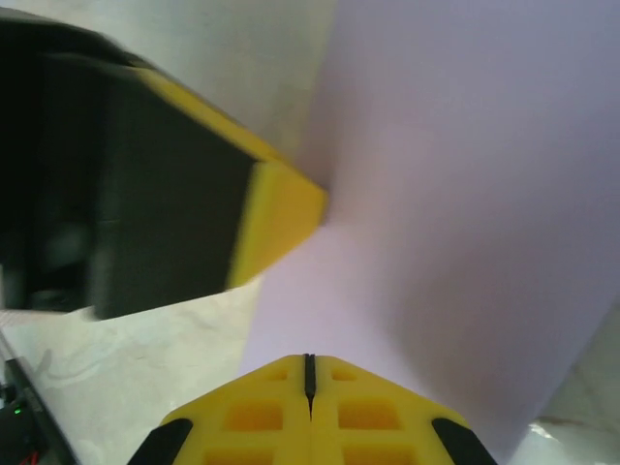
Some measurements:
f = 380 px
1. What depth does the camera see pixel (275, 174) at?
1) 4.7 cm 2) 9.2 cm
2
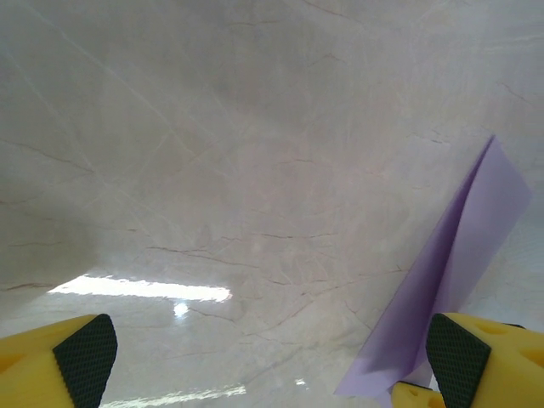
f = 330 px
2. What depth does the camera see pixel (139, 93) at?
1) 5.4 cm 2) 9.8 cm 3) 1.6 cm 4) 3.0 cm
2
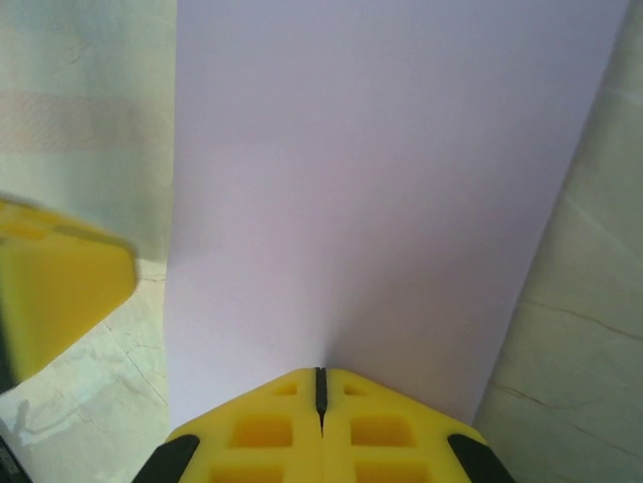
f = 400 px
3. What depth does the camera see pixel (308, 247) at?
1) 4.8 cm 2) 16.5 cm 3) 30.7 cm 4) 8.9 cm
4
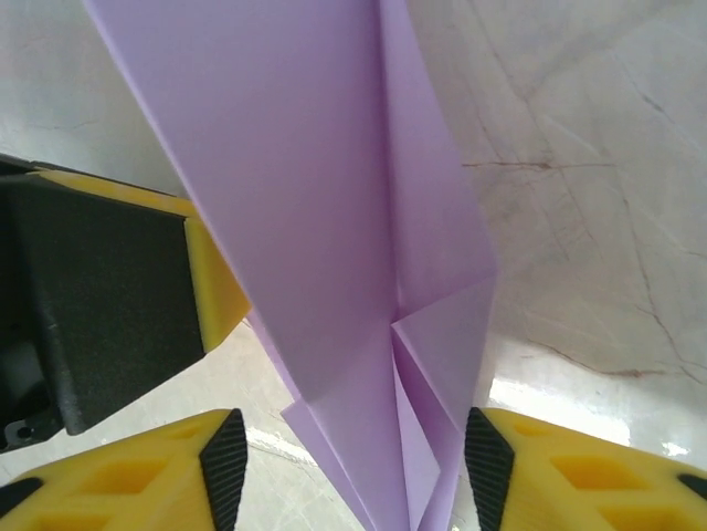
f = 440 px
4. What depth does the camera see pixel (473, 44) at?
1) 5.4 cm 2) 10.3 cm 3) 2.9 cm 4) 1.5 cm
2
